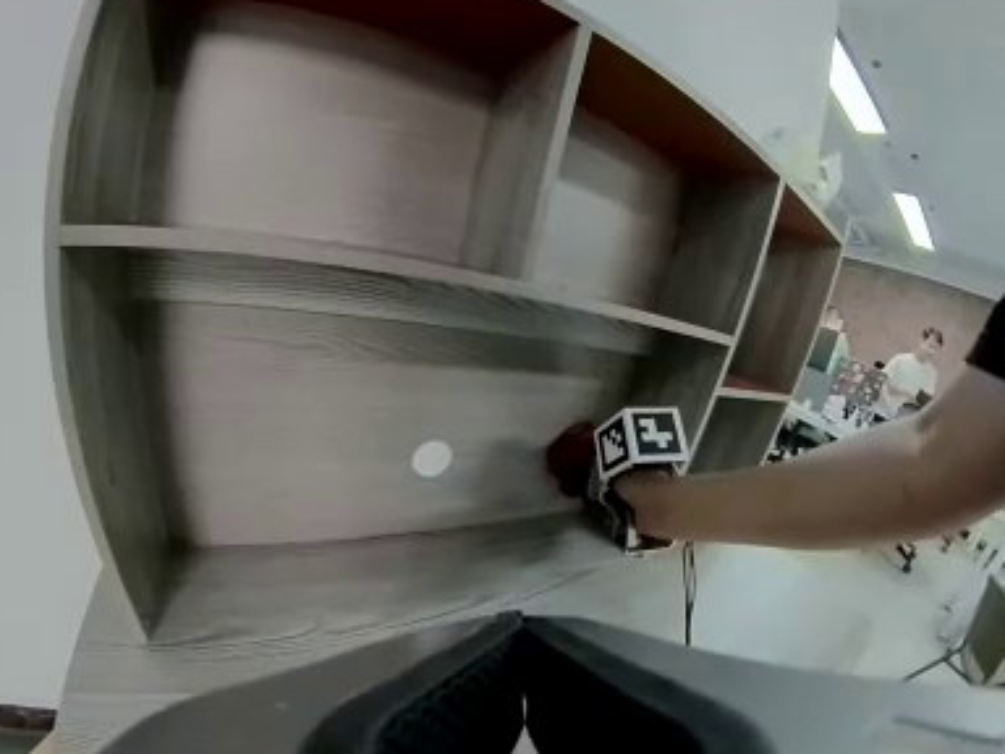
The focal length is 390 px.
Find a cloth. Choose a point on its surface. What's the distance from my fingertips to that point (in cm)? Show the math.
Where the fingertips would meet: at (539, 603), depth ≈ 11.0 cm
Cloth: at (577, 456), depth ≈ 55.1 cm
Forward = object depth - fingertip depth = 55.1 - 11.0 = 44.1 cm
Right of the fingertips ≈ 8.4 cm
Down from the fingertips ≈ -0.4 cm
Straight-line distance = sqrt(forward^2 + right^2 + down^2) = sqrt(44.1^2 + 8.4^2 + (-0.4)^2) = 44.9 cm
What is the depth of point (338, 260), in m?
0.222
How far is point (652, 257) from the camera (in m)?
0.501
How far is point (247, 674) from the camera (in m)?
0.271
